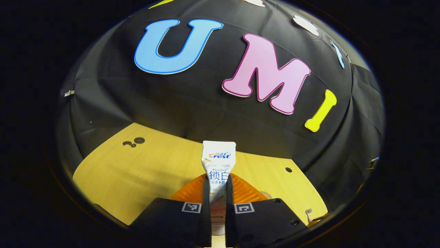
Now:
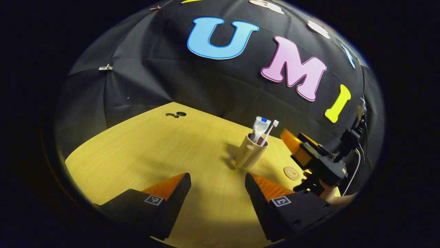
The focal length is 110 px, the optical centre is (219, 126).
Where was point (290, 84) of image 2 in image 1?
[261, 97]
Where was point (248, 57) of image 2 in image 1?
[207, 66]
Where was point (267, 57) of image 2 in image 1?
[232, 63]
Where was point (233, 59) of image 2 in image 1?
[186, 72]
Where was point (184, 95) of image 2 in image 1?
[143, 116]
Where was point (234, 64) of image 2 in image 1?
[189, 79]
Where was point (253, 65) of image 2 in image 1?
[212, 77]
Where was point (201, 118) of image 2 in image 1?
[160, 144]
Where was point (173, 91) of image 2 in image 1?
[131, 111]
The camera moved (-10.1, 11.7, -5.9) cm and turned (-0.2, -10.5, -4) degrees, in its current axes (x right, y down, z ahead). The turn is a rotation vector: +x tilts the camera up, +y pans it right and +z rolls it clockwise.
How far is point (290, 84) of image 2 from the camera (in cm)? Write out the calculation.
In image 1: (261, 97)
Lens distortion: too large to triangulate
Depth by eye ≈ 41.9 cm
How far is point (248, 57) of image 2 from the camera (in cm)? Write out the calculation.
In image 1: (207, 66)
Lens distortion: too large to triangulate
Depth by eye ≈ 39.5 cm
